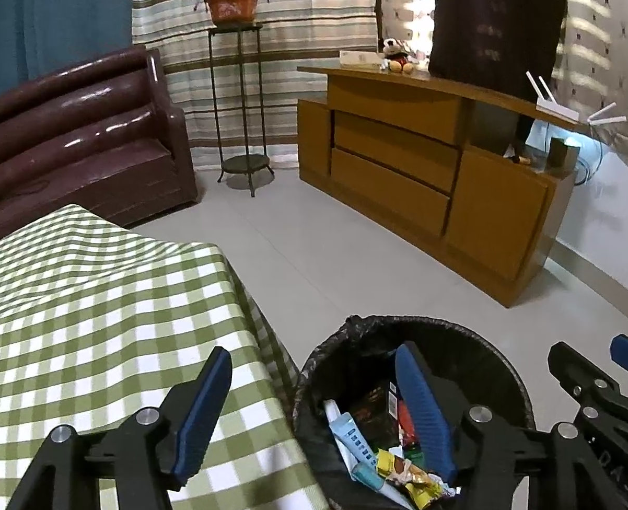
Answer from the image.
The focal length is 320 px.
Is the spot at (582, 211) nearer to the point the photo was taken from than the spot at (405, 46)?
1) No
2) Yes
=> 2
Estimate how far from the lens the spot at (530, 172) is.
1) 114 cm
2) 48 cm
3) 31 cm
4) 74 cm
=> 4
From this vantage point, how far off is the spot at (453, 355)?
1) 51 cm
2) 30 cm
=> 2
